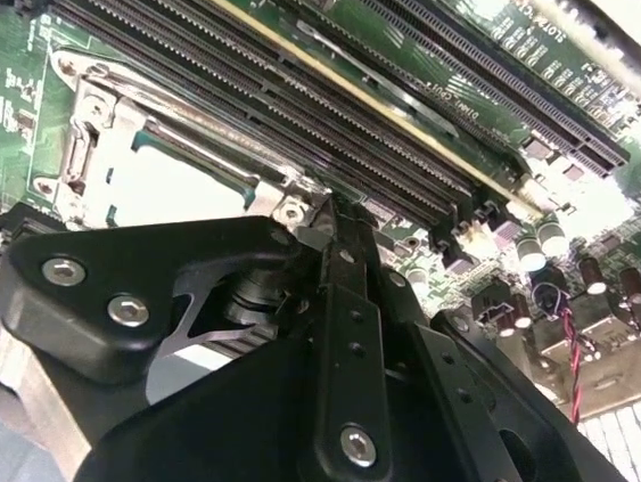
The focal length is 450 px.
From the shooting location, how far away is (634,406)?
0.154 m

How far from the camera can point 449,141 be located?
12.8cm

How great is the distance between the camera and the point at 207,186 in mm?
150

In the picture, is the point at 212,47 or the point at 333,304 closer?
the point at 333,304

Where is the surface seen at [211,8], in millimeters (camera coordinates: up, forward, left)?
(60, 115, 28)

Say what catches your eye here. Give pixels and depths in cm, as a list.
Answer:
- screw (288, 211): 15.7 cm

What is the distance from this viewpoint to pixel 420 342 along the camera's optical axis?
0.305 ft

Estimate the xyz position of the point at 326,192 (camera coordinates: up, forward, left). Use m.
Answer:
(0.017, 0.156, -0.002)

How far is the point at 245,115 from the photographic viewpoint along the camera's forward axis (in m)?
0.137

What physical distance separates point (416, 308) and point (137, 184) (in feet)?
0.333

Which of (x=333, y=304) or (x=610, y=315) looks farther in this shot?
(x=610, y=315)

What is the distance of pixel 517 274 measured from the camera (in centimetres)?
17.1

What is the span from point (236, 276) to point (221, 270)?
0.011 metres

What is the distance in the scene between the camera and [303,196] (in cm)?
15.6

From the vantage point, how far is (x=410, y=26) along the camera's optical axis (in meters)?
0.106

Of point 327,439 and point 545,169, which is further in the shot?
point 545,169

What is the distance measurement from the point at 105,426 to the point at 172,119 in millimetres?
102

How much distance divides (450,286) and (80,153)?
5.62 inches
